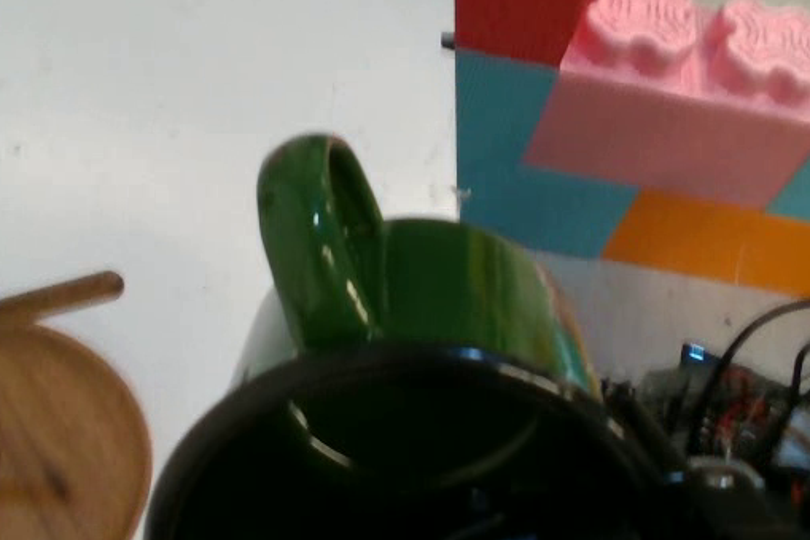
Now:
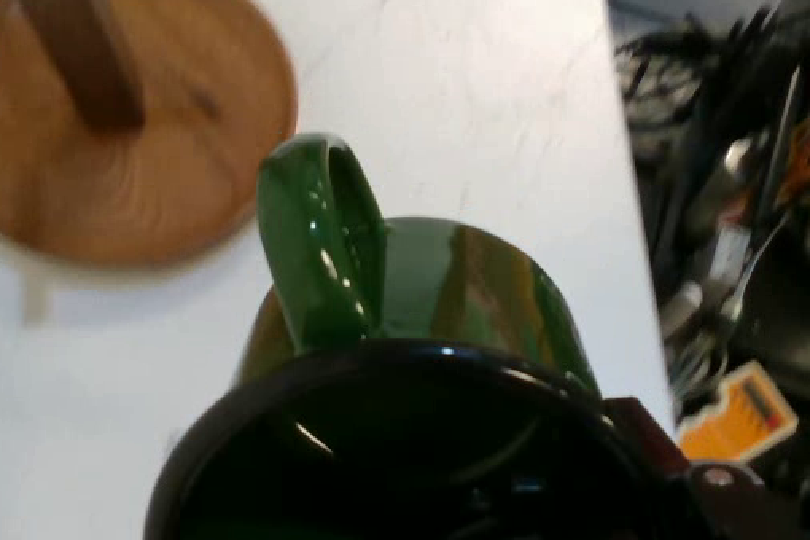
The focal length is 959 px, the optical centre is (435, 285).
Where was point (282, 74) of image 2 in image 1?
[141, 459]
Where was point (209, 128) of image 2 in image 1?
[55, 508]
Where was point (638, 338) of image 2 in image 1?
out of view
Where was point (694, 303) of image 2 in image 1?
out of view
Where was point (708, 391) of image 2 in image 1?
out of view
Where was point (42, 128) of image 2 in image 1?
out of view
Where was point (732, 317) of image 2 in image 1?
out of view
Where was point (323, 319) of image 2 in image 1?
moved
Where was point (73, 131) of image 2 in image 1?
out of view
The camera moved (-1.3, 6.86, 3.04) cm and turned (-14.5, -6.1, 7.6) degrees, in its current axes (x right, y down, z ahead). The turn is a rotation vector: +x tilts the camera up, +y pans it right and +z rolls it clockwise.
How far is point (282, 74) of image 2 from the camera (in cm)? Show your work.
Match in image 1: (141, 459)
Lens distortion: small
Without the rotation = (141, 459) rotated by (14.5, 6.1, -7.6) degrees = (262, 243)
Parallax in y = 243 − 74 = 169 px
Pixels from centre = 243 − 285 = -42 px
Depth = (focal length × move down − pixels from centre × move ahead) / parallax = (959 × 6.86 − (-42) × 3.04) / 169 = (6578.74 − (-127.68)) / 169 = 6706.42 / 169 = 39.7 cm
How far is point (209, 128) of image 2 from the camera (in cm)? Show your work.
Match in image 1: (55, 508)
Lens distortion: small
Without the rotation = (55, 508) rotated by (14.5, 6.1, -7.6) degrees = (193, 297)
Parallax in y = 297 − 128 = 169 px
Pixels from centre = 297 − 285 = 12 px
Depth = (focal length × move down − pixels from centre × move ahead) / parallax = (959 × 6.86 − 12 × 3.04) / 169 = (6578.74 − 36.48) / 169 = 6542.26 / 169 = 38.7 cm
